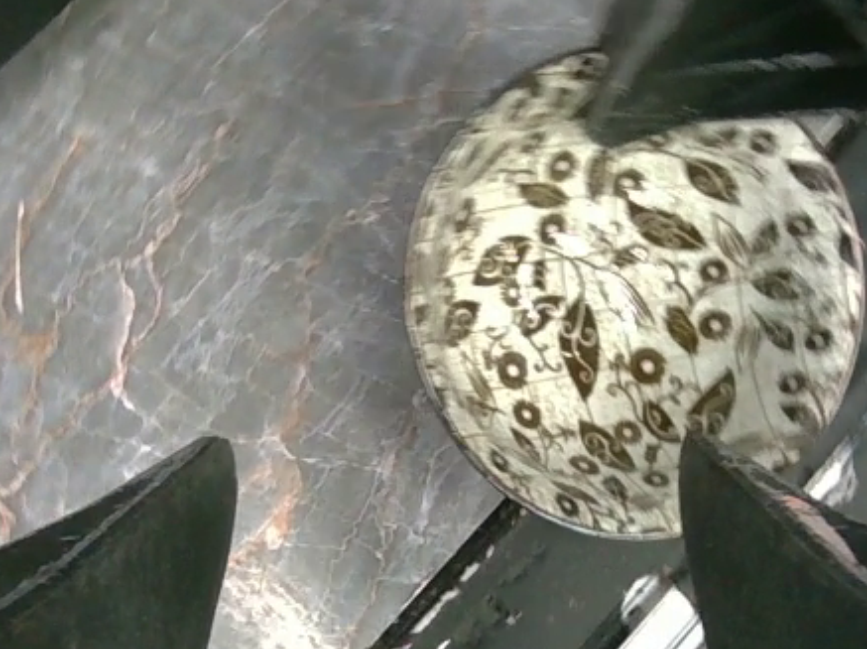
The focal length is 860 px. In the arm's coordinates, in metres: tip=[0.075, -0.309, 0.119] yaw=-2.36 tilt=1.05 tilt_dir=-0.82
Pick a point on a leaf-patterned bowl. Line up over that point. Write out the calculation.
Leaf-patterned bowl: pixel (633, 280)
Where the gripper would land: (439, 474)
Error right in the picture ~ 0.056 m
Error up in the picture ~ 0.055 m
Picture right, in the arm's axes = (cos(yaw), sin(yaw)) = (cos(-2.36), sin(-2.36)) = (-0.710, -0.704)
Picture up, in the arm's axes = (-sin(yaw), cos(yaw)) = (0.704, -0.710)
Move = error right * picture right + error up * picture up = 0.056 * (-0.710, -0.704) + 0.055 * (0.704, -0.710) = (-0.001, -0.078) m
Target = tip + move = (0.075, -0.309) + (-0.001, -0.078) = (0.074, -0.387) m
Distance to move = sqrt((-0.001)**2 + (-0.078)**2) = 0.078 m
Lined up before moving (within 0.02 m)? 0.078 >= 0.02, so no
